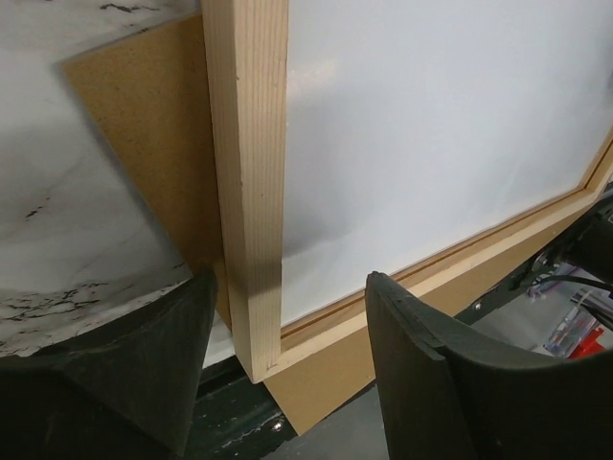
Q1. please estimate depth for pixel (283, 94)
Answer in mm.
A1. approximately 101 mm

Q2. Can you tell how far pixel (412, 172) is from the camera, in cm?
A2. approximately 19.0 cm

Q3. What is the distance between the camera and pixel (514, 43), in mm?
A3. approximately 179 mm

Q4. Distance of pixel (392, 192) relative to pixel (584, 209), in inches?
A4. approximately 13.2 in

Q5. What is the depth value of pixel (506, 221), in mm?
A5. approximately 293 mm

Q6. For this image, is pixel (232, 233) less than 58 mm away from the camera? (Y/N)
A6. N

